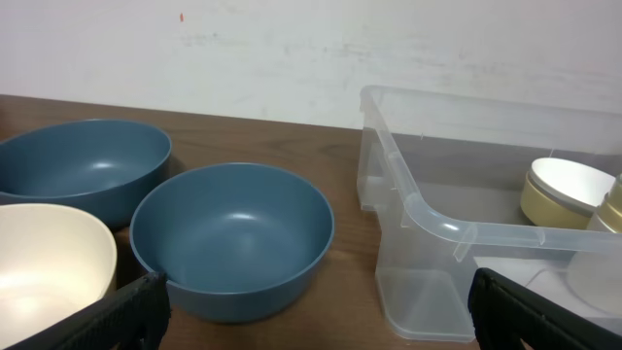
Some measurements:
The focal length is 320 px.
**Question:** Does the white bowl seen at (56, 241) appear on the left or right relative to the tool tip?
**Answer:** Left.

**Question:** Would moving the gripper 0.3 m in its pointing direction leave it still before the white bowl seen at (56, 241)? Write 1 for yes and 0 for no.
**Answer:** 0

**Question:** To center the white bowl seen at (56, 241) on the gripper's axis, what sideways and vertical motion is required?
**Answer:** Left by 0.210 m / down by 0.089 m.

